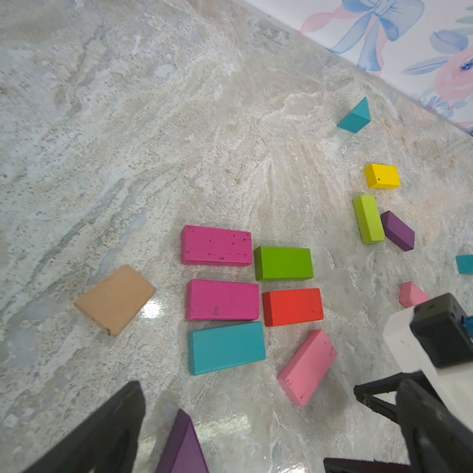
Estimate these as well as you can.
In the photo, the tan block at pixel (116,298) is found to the left of the gripper.
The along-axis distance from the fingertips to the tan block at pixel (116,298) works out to seven centimetres.
